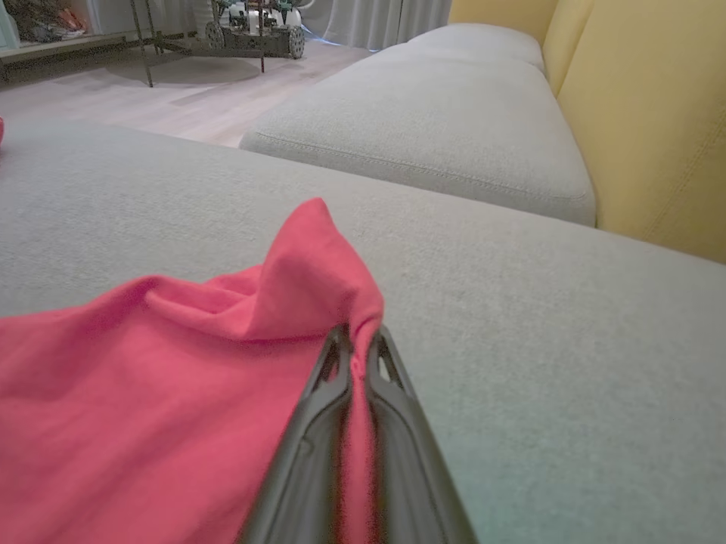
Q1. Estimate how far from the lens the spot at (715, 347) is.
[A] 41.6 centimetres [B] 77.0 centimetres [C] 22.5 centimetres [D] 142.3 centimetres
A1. [C]

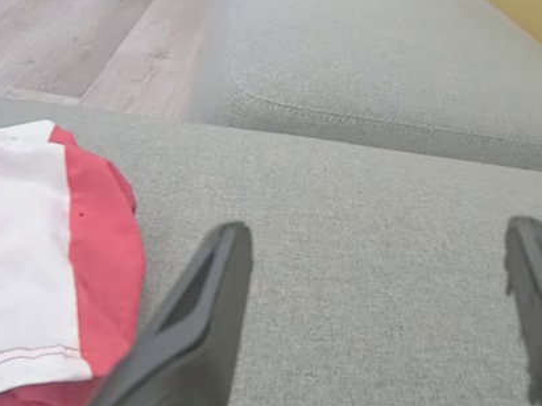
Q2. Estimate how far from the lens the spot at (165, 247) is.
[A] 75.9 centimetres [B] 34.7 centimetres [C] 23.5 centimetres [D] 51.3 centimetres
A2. [B]

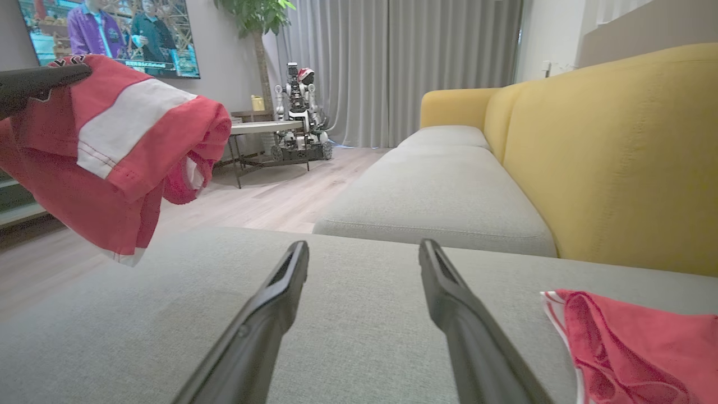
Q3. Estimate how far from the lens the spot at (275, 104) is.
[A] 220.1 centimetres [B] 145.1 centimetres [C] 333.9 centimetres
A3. [C]

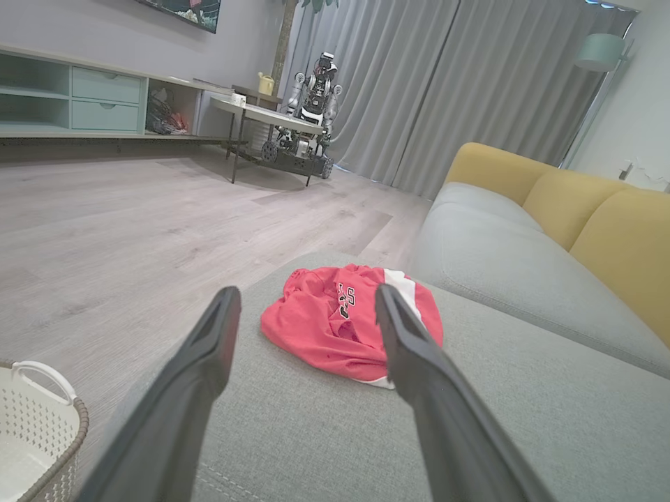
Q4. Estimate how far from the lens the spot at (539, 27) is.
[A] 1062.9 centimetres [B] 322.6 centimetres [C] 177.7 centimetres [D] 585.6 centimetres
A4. [B]

